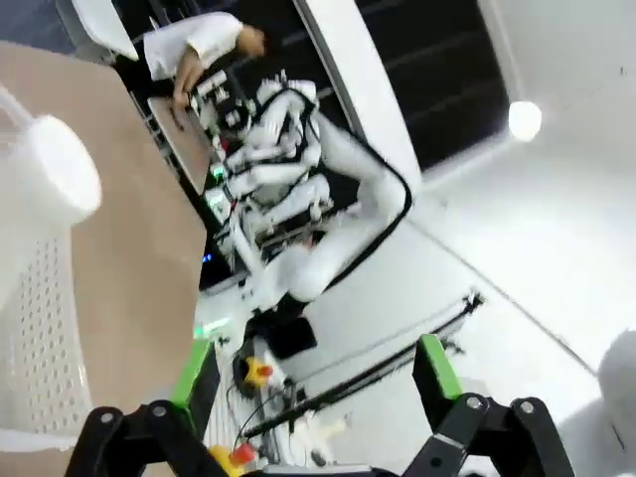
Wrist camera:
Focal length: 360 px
Query: Quick one: depth of point (x=449, y=44)?
Options: 1.2 meters | 2.2 meters | 4.3 meters | 0.6 meters
Result: 4.3 meters
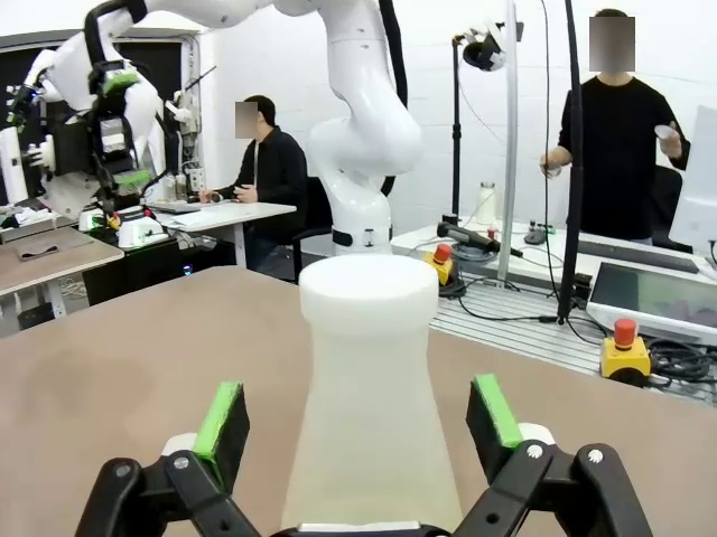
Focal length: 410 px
Query: Quick one: depth of point (x=483, y=163)?
Options: 3.6 meters | 2.5 meters
Result: 2.5 meters
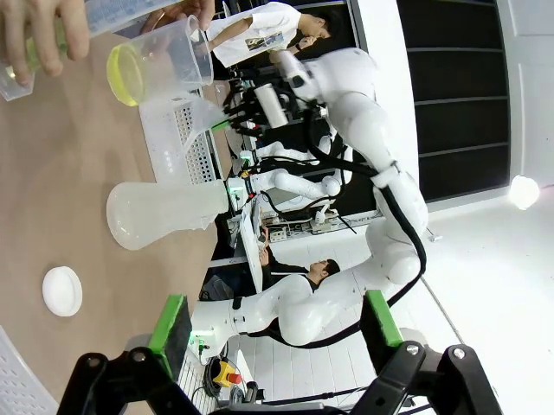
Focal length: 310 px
Query: Quick one: depth of point (x=39, y=210)?
Options: 1.6 meters | 0.3 meters | 0.9 meters | 0.5 meters
Result: 0.3 meters
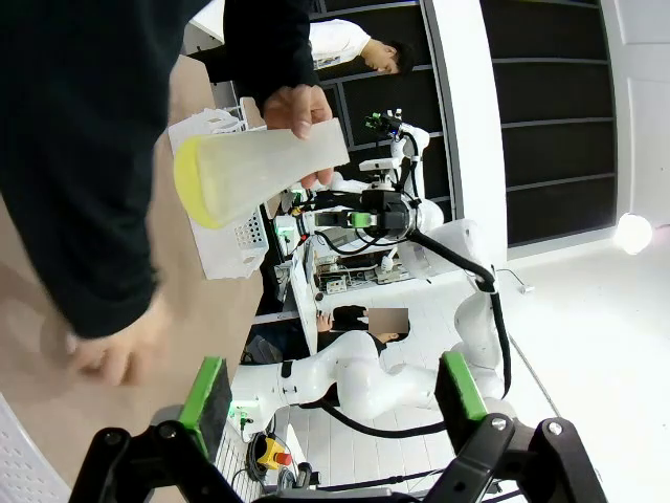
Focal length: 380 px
Query: Quick one: depth of point (x=610, y=183)?
Options: 2.5 meters | 4.4 meters | 1.5 meters
Result: 4.4 meters
